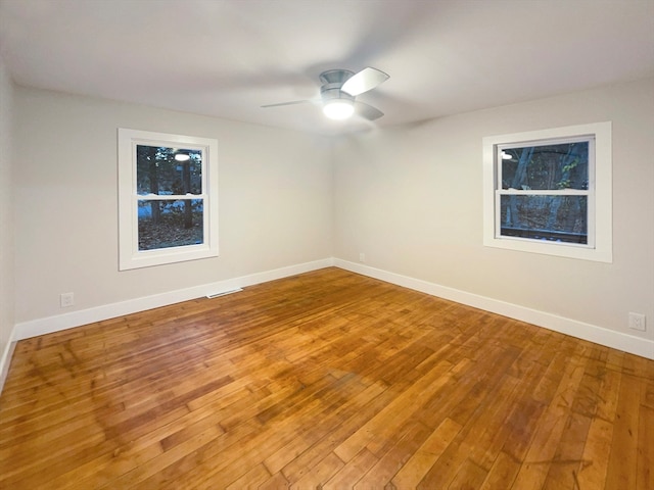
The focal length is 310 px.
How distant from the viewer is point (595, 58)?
7.31ft

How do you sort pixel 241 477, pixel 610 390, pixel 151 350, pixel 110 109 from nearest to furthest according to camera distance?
pixel 241 477 < pixel 610 390 < pixel 151 350 < pixel 110 109

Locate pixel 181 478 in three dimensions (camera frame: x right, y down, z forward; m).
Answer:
(-0.71, 1.14, 1.51)

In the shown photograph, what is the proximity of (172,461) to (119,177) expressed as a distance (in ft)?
9.64

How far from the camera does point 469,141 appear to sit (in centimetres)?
368

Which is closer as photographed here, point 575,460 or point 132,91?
point 575,460

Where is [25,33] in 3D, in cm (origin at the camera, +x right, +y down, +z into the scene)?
(-188, -132, 194)

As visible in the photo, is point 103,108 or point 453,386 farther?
point 103,108

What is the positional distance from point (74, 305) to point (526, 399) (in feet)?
13.5

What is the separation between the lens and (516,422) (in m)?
1.90

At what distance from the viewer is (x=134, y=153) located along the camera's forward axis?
352 centimetres

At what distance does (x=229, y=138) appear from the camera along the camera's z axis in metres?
4.21

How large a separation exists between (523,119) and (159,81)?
356 cm

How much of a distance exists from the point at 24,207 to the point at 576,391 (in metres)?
4.83

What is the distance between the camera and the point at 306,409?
6.57 ft

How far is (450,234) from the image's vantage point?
3.99 metres

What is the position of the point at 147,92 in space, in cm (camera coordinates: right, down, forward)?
(-174, -148, 301)

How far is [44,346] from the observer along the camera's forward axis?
2.80m

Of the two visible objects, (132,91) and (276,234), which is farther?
(276,234)

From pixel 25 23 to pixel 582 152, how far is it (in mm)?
4447

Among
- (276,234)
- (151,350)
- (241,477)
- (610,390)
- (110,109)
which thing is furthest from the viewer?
(276,234)

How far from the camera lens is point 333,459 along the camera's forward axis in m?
1.63

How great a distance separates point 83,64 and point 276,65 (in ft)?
4.90
